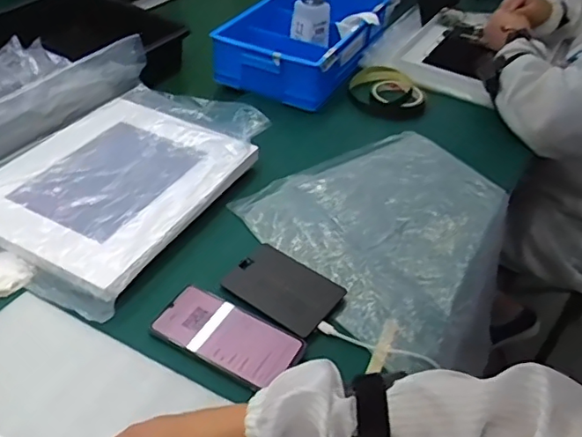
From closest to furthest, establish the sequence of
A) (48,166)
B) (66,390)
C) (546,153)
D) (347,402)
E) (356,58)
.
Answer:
1. (347,402)
2. (66,390)
3. (48,166)
4. (546,153)
5. (356,58)

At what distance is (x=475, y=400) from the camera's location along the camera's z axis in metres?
0.352

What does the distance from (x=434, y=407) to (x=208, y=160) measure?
455mm

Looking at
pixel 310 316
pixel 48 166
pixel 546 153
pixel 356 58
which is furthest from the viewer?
pixel 356 58

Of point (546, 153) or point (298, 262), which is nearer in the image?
point (298, 262)

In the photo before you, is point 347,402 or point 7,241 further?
point 7,241

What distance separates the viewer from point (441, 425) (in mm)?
354

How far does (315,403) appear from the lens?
36.8cm

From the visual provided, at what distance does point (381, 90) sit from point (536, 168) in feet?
0.917

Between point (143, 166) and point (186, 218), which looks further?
point (143, 166)

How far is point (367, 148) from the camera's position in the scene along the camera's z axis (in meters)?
0.829

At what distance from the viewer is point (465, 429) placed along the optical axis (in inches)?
13.61

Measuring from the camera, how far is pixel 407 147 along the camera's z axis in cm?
83.6

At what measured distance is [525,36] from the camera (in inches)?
34.61

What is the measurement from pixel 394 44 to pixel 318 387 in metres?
0.769

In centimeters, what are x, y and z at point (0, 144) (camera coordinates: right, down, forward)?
(-35.8, -9.0, 69.4)

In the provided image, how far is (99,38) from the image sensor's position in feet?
3.578

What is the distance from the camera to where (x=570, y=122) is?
0.806m

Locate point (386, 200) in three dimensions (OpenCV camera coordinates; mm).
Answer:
(128, -24, 748)

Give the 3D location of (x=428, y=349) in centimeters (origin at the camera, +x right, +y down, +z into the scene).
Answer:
(13.9, 13.2, 56.9)

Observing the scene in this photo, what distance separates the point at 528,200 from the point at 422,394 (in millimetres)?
713

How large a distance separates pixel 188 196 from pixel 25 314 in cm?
21.5

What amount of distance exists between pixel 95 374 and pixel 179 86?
25.30 inches
